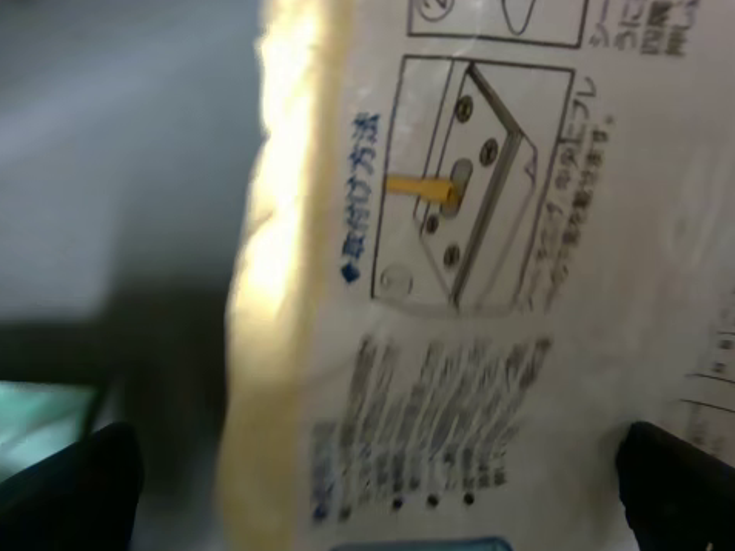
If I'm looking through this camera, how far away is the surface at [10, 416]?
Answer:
~88 millimetres
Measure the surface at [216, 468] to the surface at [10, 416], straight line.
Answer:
~42 millimetres
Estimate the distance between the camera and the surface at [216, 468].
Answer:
~111 millimetres
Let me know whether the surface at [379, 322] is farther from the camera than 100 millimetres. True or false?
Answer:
False
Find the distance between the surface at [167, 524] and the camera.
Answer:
~110 millimetres
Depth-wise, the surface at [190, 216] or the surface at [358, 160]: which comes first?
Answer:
The surface at [358, 160]
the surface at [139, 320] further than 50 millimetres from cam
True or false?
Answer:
True
